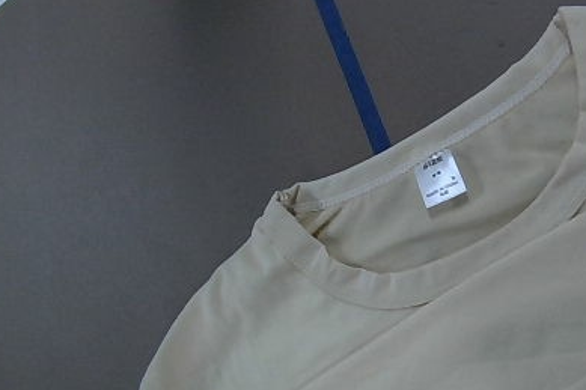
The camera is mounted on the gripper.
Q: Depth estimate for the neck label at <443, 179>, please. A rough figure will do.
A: 33 cm
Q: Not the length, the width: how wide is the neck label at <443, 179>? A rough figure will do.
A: 2 cm
